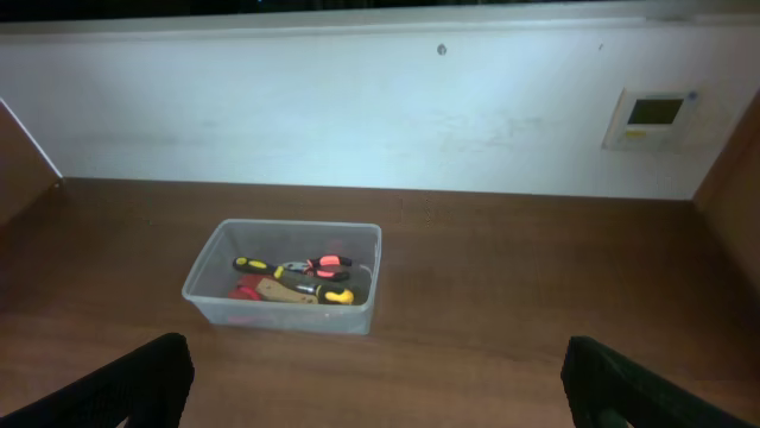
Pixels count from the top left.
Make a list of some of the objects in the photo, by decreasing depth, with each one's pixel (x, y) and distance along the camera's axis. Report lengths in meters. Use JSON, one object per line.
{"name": "red tool", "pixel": [327, 268], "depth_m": 0.756}
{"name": "white wall thermostat", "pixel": [641, 120], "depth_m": 0.748}
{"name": "clear plastic bin", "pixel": [211, 276], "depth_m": 0.700}
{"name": "yellow black screwdriver", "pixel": [325, 291], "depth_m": 0.697}

